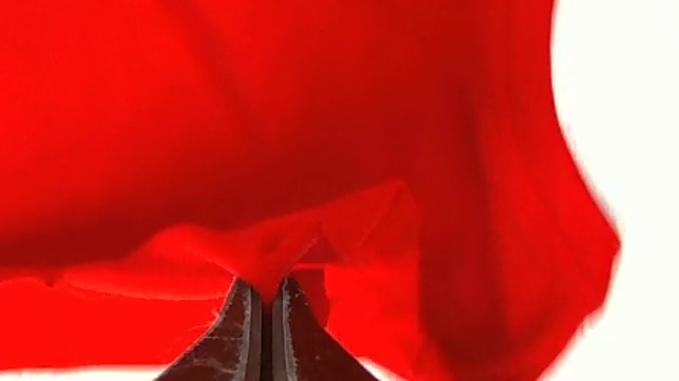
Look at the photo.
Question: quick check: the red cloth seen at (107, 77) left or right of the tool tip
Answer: Hmm, left.

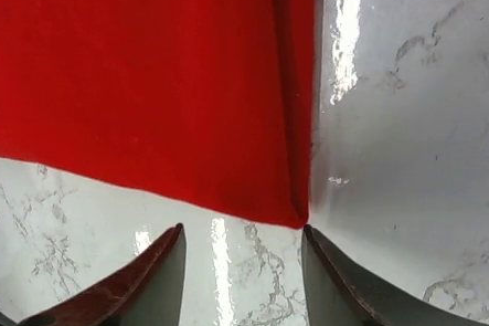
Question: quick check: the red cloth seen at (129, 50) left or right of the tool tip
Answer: Hmm, left.

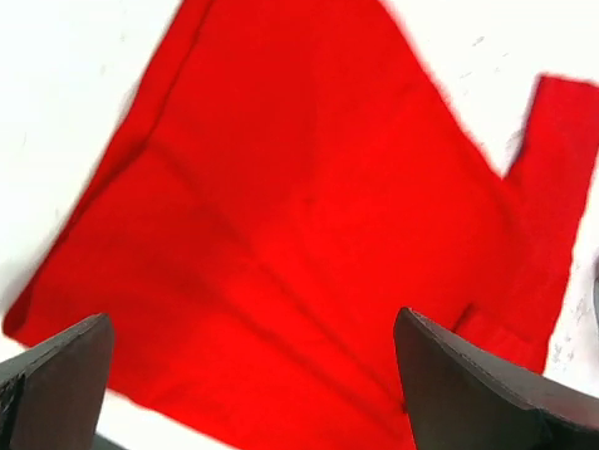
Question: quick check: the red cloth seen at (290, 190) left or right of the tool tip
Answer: Hmm, right.

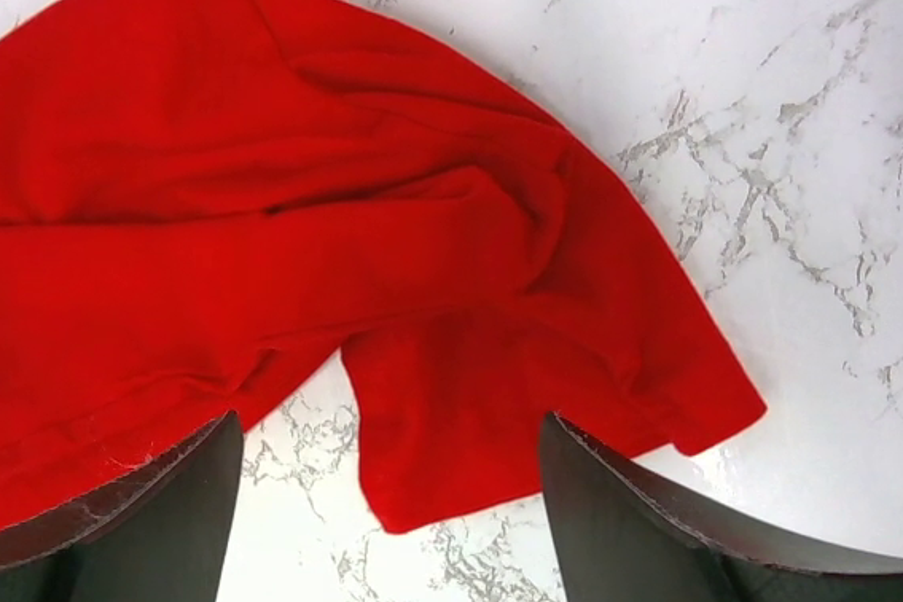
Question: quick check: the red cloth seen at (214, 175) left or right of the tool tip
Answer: Hmm, left.

